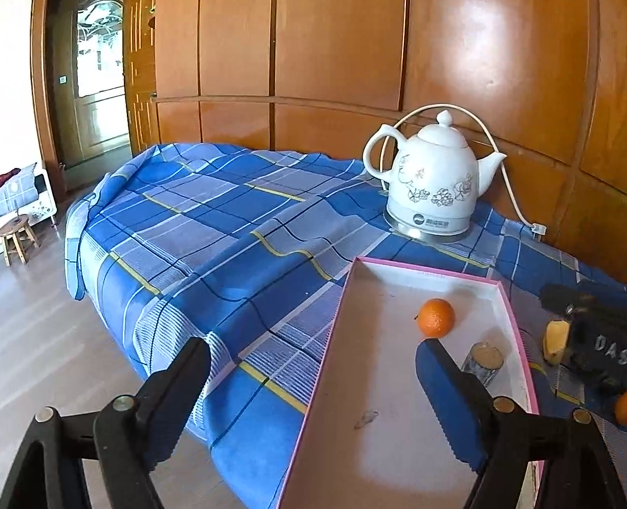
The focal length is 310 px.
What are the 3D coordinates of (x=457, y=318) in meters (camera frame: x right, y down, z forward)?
(0.160, 0.071, 0.306)

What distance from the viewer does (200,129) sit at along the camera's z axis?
101.8 cm

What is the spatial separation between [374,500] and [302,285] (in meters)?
0.240

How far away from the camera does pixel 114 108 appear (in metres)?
3.126

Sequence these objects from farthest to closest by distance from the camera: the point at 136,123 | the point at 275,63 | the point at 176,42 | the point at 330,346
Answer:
the point at 136,123, the point at 176,42, the point at 275,63, the point at 330,346

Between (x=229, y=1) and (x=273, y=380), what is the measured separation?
40.15 inches

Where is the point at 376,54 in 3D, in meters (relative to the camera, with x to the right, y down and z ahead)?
(0.138, -0.435, 0.550)

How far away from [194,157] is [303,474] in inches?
30.54

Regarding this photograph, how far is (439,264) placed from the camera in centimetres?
39.4

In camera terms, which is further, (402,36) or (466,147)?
(402,36)

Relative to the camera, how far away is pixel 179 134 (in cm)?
111.7

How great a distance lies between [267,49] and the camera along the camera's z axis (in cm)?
69.7

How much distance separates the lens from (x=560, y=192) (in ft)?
1.443

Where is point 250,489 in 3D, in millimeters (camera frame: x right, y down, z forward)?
(-48, 180, 178)

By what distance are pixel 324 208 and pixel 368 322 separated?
0.807 ft

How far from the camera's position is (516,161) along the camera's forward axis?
0.477 m

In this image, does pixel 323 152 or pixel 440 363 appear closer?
pixel 440 363

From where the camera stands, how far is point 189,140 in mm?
1088

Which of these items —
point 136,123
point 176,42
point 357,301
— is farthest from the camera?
point 136,123

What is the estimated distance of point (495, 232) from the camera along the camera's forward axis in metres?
0.495

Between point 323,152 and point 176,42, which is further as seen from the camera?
point 176,42

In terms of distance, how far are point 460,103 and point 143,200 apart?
67.3 cm

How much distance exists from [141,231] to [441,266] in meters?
0.471
